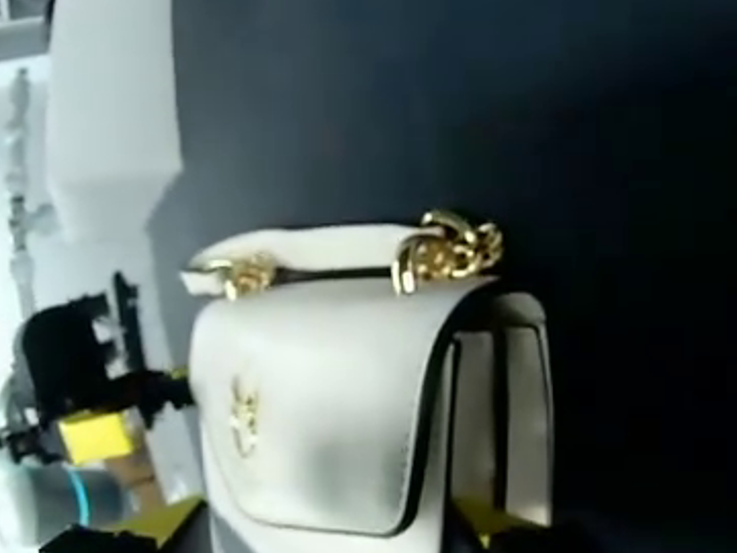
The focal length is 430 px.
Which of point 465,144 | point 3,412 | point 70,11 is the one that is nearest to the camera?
point 465,144

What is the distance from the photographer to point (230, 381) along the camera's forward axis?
0.175 m

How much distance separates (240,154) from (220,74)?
0.266ft

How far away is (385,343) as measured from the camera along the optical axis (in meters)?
0.102

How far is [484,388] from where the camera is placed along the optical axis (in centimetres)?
11.4

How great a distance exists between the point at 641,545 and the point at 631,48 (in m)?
0.134

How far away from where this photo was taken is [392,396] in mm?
95

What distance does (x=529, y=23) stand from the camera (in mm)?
107

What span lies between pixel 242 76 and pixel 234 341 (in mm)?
192

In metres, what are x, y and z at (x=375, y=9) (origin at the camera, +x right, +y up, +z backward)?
(0.006, 0.112, -0.157)

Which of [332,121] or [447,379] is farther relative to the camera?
[332,121]

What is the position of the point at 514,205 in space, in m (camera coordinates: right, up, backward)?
(0.044, 0.022, -0.124)

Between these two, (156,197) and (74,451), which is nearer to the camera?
(74,451)

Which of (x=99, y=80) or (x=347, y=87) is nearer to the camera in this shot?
(x=347, y=87)

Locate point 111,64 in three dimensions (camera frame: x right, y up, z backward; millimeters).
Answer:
(-264, 241, -369)

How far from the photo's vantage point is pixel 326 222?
20.7cm

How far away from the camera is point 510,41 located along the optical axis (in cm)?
11.4

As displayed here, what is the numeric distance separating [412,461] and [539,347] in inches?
1.91

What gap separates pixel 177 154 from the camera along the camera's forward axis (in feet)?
1.358

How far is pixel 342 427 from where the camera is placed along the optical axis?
108mm

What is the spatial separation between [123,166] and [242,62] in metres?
0.199

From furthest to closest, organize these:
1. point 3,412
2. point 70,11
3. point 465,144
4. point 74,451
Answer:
point 70,11
point 3,412
point 74,451
point 465,144

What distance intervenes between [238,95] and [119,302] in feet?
5.218
